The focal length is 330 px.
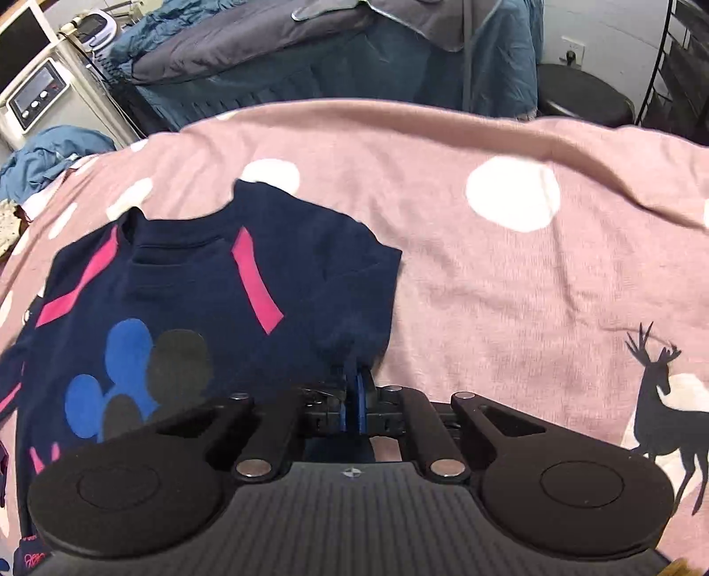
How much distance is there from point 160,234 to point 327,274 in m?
0.150

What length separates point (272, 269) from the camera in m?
0.192

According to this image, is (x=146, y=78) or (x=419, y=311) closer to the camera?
(x=419, y=311)

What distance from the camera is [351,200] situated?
0.215 meters

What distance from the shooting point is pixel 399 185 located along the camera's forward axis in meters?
0.201

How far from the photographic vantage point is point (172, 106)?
87.4cm

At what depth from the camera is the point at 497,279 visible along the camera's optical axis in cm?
16.6

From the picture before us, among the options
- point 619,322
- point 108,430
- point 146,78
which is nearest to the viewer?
point 619,322

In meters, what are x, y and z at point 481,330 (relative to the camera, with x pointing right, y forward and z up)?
(0.067, 0.158, -0.019)

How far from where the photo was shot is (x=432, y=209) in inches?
7.52

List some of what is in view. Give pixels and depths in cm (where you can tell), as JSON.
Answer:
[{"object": "bedspread", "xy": [509, 274], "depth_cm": 16.5}, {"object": "black stool", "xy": [584, 97], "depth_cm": 53.2}, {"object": "screen", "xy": [36, 95]}]

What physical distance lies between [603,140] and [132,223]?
40.4 cm

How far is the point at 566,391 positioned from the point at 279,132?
296 millimetres

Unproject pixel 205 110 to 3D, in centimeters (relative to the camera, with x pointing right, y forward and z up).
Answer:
(-43.1, 81.3, 55.2)

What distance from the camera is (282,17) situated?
1.478 ft

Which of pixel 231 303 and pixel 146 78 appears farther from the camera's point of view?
pixel 146 78

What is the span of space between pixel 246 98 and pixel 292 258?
0.709 metres

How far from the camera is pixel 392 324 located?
16.4 cm
